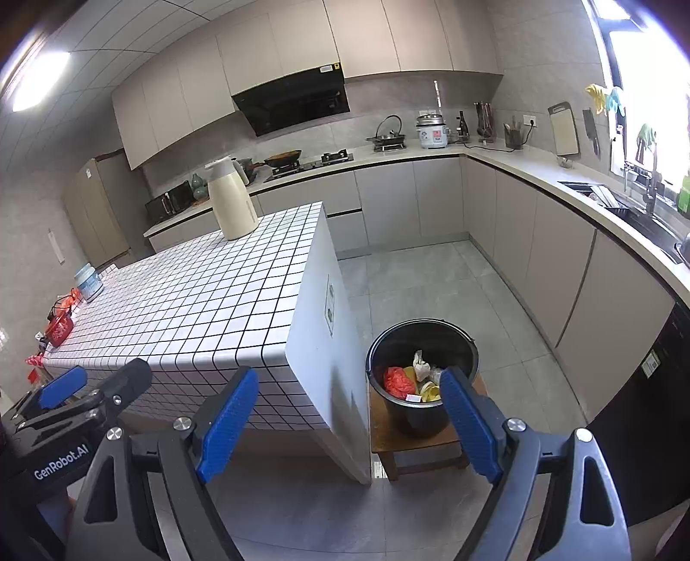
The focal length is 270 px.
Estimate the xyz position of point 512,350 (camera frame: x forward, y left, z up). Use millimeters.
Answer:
(1213, -897, -287)

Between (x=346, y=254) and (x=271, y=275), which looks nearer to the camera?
(x=271, y=275)

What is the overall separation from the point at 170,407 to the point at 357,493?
30.83 inches

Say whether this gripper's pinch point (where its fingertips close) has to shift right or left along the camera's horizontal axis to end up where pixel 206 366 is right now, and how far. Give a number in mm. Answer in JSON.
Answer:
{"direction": "left", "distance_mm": 232}

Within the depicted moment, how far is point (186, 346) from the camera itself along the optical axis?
412mm

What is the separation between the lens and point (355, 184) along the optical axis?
187.4 cm

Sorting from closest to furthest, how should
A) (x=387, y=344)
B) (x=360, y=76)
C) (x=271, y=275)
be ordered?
1. (x=271, y=275)
2. (x=387, y=344)
3. (x=360, y=76)

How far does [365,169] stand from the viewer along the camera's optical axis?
1.795 meters

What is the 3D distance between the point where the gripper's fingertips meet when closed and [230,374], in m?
0.331

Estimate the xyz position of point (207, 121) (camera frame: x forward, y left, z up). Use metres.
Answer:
(1.652, 1.185, 1.489)

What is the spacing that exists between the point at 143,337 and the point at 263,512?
899 mm

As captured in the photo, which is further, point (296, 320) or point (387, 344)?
point (387, 344)

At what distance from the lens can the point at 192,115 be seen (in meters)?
1.585

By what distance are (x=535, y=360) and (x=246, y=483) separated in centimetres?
156.0

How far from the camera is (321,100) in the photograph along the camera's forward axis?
1819 mm

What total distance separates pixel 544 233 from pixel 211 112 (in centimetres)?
250.6

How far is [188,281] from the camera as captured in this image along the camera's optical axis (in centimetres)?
63.7

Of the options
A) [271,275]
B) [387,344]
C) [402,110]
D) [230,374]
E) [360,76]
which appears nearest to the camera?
[230,374]

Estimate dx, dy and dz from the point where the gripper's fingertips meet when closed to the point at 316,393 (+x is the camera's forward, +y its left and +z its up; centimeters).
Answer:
(34.1, 5.8, -14.3)

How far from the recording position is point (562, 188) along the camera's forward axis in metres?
0.773

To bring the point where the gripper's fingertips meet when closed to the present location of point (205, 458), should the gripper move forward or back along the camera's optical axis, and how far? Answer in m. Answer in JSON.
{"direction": "back", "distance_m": 0.064}

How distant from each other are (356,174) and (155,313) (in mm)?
1687

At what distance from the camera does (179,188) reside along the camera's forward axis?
2.089 metres

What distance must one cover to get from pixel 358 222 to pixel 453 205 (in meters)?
0.812

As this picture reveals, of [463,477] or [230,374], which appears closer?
[230,374]

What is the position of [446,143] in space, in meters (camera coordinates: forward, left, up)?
(1.729, -0.782, 1.212)

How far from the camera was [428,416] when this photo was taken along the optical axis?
500mm
